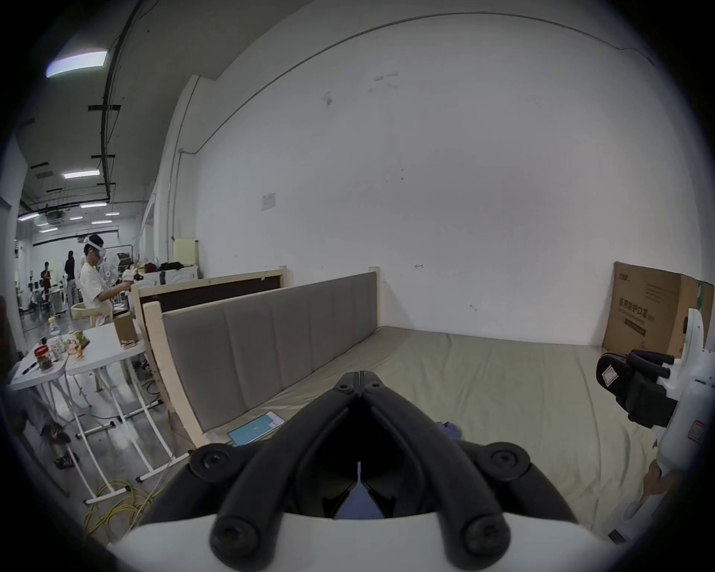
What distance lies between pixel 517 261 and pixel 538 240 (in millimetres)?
176

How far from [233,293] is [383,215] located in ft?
3.802

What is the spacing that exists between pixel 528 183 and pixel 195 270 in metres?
4.032

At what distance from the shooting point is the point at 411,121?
1.072m

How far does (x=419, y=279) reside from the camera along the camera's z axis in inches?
48.50

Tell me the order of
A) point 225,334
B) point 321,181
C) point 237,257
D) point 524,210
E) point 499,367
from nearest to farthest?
point 225,334, point 499,367, point 524,210, point 321,181, point 237,257

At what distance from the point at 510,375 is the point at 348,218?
130.7 cm

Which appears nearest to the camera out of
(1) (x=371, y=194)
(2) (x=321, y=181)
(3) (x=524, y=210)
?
(3) (x=524, y=210)

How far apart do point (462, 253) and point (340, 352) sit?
83.6 cm

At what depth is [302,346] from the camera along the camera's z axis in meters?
0.760

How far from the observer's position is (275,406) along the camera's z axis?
0.580m

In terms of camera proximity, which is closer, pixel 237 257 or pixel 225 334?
pixel 225 334

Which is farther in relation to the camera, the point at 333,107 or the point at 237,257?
the point at 237,257

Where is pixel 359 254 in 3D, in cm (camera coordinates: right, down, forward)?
(1.1, -21.8, 141.0)

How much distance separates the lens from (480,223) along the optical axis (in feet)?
3.286

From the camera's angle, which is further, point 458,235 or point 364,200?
point 364,200

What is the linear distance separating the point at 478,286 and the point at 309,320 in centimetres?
90.7

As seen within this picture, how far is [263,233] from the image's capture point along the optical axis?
1913mm

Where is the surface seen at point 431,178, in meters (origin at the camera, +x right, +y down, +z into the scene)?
(0.434, -0.640, 1.092)

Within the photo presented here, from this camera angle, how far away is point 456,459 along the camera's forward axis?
43mm

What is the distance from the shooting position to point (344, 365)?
864 mm

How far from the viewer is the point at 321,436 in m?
0.061

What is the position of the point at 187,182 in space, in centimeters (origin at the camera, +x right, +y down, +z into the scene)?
(-336.7, -207.7, 296.4)
